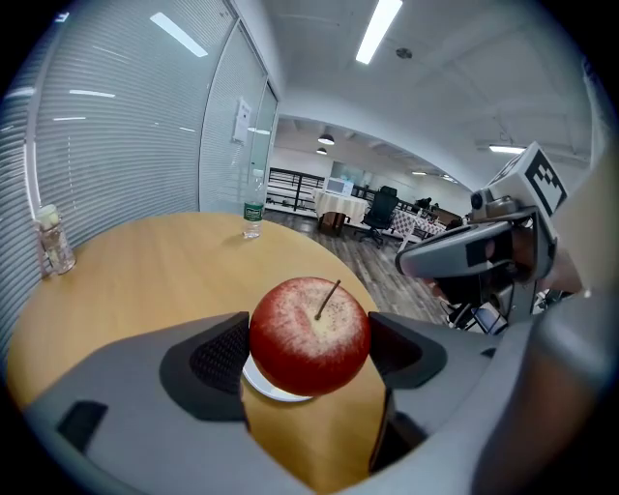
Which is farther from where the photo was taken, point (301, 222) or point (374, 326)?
point (301, 222)

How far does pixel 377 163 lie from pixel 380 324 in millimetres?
5275

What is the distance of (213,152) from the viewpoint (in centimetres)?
100.6

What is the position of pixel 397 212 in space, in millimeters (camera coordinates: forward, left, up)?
(2719, -1828, 703)

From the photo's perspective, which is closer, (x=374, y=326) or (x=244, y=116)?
(x=374, y=326)

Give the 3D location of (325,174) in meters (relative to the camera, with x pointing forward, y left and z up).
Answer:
(4.208, -0.483, 2.206)

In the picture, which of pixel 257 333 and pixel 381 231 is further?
pixel 381 231

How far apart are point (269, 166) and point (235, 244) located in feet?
9.522

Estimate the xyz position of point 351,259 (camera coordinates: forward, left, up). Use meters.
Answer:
(2.023, -0.594, -0.193)

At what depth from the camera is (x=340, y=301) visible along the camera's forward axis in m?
0.077

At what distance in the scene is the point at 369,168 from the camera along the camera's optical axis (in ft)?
13.594

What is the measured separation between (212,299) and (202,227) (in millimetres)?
364

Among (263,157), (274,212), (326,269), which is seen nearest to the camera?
(326,269)

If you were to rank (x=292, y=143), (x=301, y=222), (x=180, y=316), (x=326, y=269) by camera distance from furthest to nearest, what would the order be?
(x=292, y=143)
(x=301, y=222)
(x=326, y=269)
(x=180, y=316)

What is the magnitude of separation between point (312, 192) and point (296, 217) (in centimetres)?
96.3

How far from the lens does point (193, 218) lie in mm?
534

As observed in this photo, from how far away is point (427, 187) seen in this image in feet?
14.092

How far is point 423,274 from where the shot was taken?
0.108m

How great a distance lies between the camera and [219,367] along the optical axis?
4.6cm

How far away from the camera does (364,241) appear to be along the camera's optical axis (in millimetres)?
2793

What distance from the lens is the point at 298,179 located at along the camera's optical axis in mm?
3150

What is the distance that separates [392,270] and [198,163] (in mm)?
2569

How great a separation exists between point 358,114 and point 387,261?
2.858m
